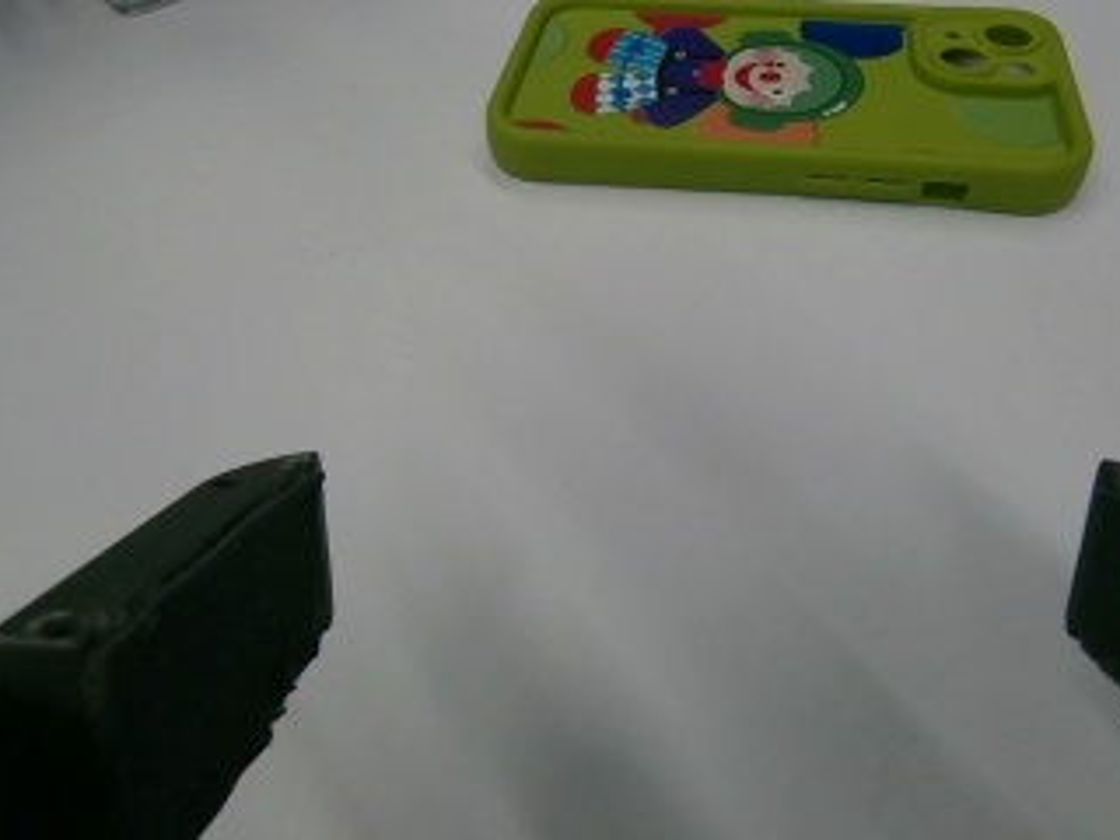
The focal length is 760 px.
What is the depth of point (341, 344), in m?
0.17
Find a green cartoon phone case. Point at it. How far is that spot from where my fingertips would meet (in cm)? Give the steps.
Where the fingertips would meet: pixel (683, 464), depth ≈ 11.2 cm
Green cartoon phone case: pixel (894, 103), depth ≈ 19.5 cm
Forward = object depth - fingertip depth = 19.5 - 11.2 = 8.3 cm
Right of the fingertips ≈ 6.1 cm
Down from the fingertips ≈ -8.8 cm
Straight-line distance = √(forward² + right² + down²) = √(8.3² + 6.1² + (-8.8)²) = 13.5 cm
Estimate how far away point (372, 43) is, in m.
0.25
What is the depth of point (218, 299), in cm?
18.5
